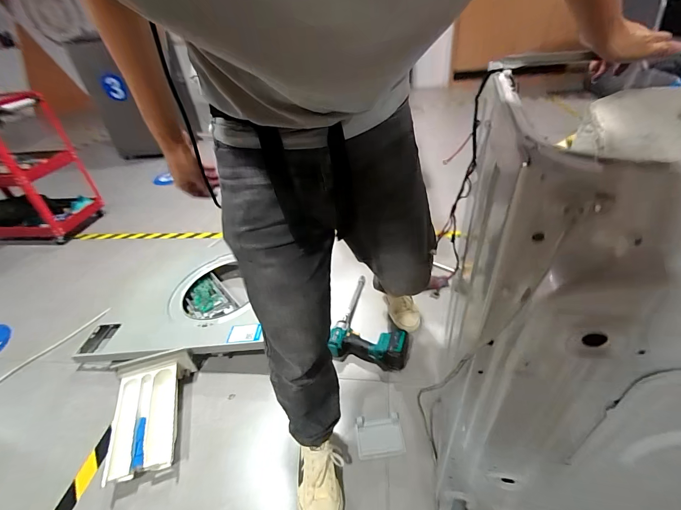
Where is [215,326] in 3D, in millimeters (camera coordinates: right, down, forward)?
(-421, 240, 1091)

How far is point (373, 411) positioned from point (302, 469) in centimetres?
23.6

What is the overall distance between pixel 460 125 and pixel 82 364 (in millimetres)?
1513

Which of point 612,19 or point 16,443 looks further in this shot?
point 16,443

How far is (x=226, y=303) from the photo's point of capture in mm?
1231

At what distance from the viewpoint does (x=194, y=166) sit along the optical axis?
56.1cm

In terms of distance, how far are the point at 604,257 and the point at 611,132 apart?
142 mm

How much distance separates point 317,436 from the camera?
2.450ft

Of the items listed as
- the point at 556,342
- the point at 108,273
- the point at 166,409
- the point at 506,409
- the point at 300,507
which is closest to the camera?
the point at 556,342

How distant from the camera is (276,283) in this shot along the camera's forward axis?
52.3 cm

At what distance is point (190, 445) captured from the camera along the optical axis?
887 mm

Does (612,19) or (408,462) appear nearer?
(612,19)

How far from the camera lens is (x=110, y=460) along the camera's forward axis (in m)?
0.808

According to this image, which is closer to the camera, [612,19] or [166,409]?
[612,19]

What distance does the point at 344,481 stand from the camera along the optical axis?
0.782m

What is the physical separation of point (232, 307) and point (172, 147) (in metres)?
0.797

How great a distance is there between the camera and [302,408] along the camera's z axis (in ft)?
2.216

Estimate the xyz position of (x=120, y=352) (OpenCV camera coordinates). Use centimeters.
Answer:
(-78.8, 34.9, 116.1)

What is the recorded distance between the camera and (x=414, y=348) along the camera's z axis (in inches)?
41.29

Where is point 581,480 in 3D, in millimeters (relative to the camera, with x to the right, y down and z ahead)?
(341, 319, 459)

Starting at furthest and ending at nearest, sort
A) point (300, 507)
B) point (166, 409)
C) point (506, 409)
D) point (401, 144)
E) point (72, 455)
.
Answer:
point (72, 455) → point (166, 409) → point (300, 507) → point (401, 144) → point (506, 409)

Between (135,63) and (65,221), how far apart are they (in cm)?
176.4

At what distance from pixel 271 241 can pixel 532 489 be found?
0.572 meters
